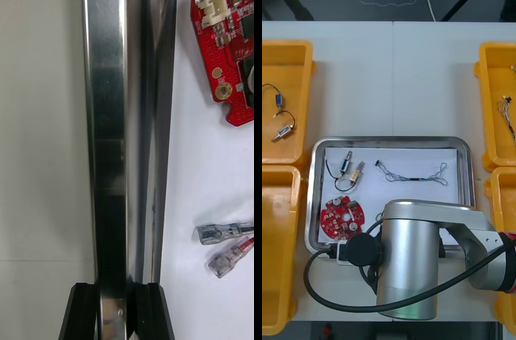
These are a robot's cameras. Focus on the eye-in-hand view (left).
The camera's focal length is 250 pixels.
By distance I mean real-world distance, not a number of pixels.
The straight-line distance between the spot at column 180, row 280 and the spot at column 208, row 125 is 0.074 meters.
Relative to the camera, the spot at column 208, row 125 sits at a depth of 0.097 meters.
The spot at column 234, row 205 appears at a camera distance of 0.109 meters.
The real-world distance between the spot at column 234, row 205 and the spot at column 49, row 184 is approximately 0.079 meters.
